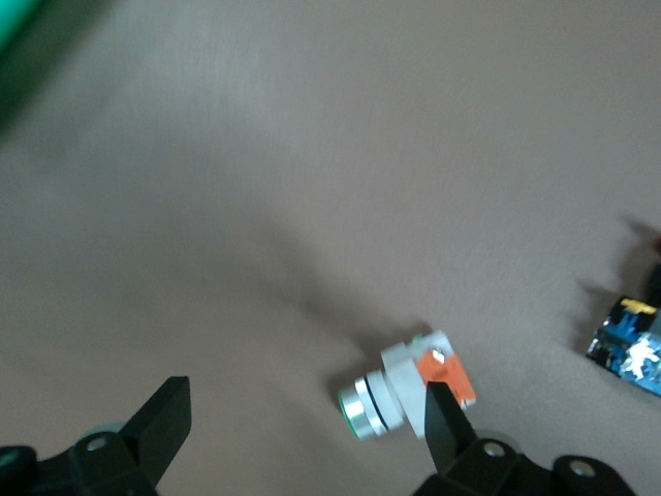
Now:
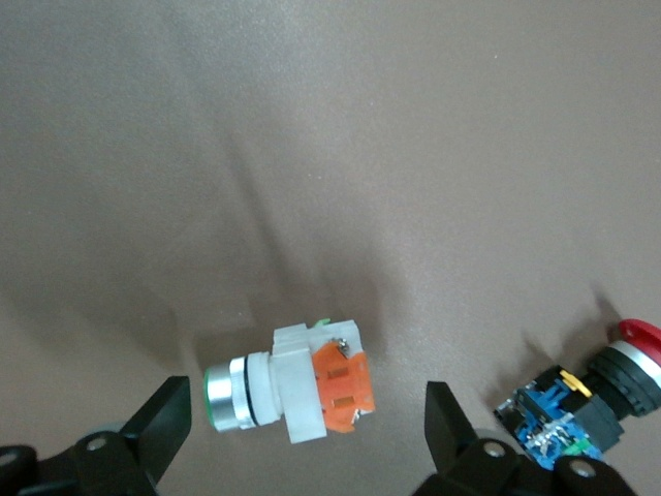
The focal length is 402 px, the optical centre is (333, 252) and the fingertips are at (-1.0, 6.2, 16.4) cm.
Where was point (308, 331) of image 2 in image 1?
[407, 346]
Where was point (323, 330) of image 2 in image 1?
[419, 343]
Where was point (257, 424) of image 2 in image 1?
[388, 429]
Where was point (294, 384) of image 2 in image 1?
[409, 390]
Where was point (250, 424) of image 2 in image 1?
[383, 430]
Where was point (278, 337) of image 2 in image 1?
[385, 356]
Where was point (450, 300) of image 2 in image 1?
[503, 282]
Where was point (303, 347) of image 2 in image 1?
[407, 359]
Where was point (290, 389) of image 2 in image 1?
[406, 394]
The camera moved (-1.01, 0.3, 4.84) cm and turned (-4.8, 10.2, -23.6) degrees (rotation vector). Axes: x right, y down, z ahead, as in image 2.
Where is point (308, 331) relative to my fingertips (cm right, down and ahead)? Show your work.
Same point in image 1: (407, 346)
Lens distortion: small
Without the rotation = (407, 346) rotated by (4.8, -10.2, 23.6) degrees = (300, 318)
Shift in y = 318 - 331 = -13 px
Pixels from centre = 318 - 252 = 66 px
Depth = (focal length × move down - pixels from centre × move ahead) / shift = (402 × 0.3 - 66 × 4.84) / (-13) = (120.6 - 319.44) / (-13) = -198.84 / (-13) = 15.3 cm
Right of the camera = (x - centre x) × depth / focal length = (308 - 333) × 15.3 / 402 = -1.0 cm
Down from the camera = (y - centre y) × depth / focal length = (331 - 252) × 15.3 / 402 = 3.0 cm
Offset = (right, down, depth) - fingertips = (-1.0, 3.0, 15.3) - (-1.0, 6.2, 16.4) = (0.0, -3.2, -1.1) cm
Between the fingers? no
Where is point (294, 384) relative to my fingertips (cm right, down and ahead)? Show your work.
Same point in image 1: (409, 390)
Lens distortion: small
Without the rotation = (409, 390) rotated by (4.8, -10.2, 23.6) degrees = (285, 357)
Shift in y = 357 - 384 = -27 px
Pixels from centre = 357 - 252 = 105 px
Depth = (focal length × move down - pixels from centre × move ahead) / shift = (402 × 0.3 - 105 × 4.84) / (-27) = (120.6 - 508.2) / (-27) = -387.6 / (-27) = 14.4 cm
Right of the camera = (x - centre x) × depth / focal length = (294 - 333) × 14.4 / 402 = -1.4 cm
Down from the camera = (y - centre y) × depth / focal length = (384 - 252) × 14.4 / 402 = 4.7 cm
Offset = (right, down, depth) - fingertips = (-1.4, 4.7, 14.4) - (-1.0, 6.2, 16.4) = (-0.4, -1.5, -2.0) cm
Between the fingers? maybe
